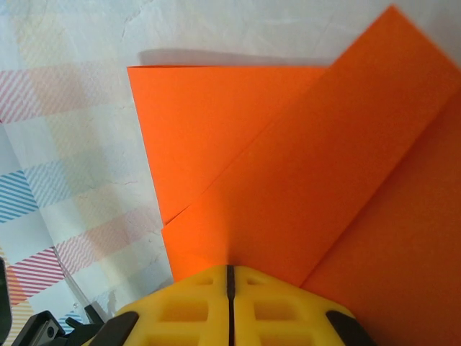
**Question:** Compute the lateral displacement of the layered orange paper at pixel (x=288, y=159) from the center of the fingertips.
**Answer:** Right 0.5 in

